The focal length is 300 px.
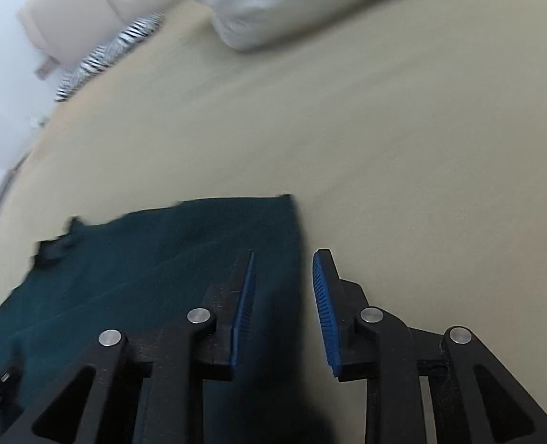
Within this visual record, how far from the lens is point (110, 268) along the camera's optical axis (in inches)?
9.95

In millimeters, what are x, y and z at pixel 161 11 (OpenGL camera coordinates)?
(-640, 1136, -1268)

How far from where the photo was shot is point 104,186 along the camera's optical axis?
0.382 m

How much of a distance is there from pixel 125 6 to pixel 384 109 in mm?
1727

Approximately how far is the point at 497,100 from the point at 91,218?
0.476 metres

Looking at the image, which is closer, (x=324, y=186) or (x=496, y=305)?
(x=496, y=305)

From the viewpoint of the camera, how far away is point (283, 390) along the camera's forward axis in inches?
5.53

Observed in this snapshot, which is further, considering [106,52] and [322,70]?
[106,52]

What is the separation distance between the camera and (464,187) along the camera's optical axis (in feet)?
0.529

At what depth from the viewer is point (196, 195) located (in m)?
0.275

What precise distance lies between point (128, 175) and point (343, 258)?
31.1 centimetres

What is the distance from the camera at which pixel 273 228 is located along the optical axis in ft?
0.667

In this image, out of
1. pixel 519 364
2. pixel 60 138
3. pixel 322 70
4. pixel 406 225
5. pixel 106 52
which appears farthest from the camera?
pixel 106 52

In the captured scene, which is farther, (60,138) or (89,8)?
(89,8)

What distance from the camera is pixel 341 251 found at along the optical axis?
0.595 ft

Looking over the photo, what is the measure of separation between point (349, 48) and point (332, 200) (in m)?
0.212

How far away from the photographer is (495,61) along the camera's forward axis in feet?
0.639

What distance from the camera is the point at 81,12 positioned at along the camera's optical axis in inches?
44.76

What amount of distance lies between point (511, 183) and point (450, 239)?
0.060 metres

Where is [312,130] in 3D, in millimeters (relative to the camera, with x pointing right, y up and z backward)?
(34, 80, -251)

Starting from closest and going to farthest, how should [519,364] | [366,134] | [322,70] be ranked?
[519,364]
[366,134]
[322,70]

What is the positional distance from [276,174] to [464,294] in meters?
0.168

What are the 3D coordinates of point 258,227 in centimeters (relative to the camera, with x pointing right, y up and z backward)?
(-1.1, -0.4, -20.8)
